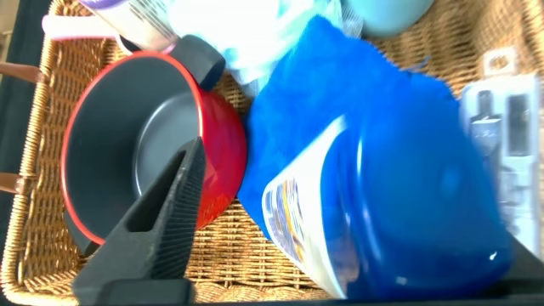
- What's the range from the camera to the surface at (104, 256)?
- 7.4 centimetres
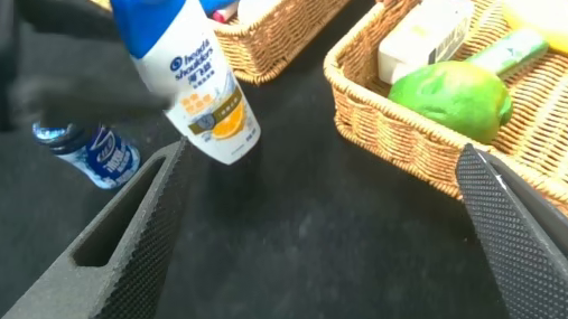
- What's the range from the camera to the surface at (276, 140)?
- 32.8 centimetres
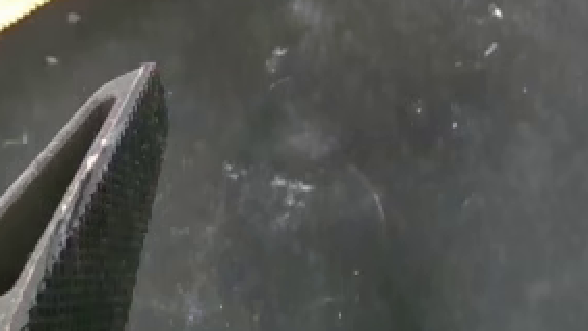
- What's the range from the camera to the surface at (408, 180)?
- 23.9 centimetres
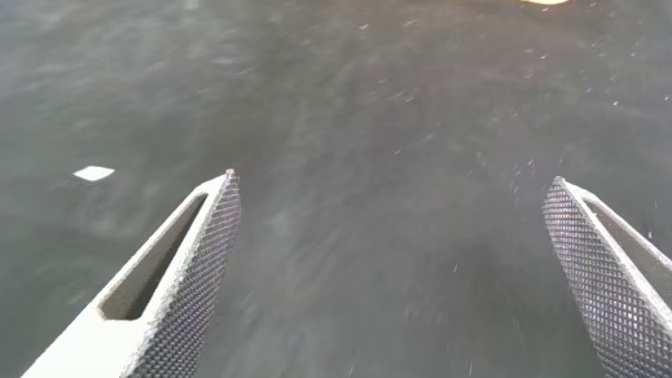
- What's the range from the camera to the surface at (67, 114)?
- 34.6 centimetres
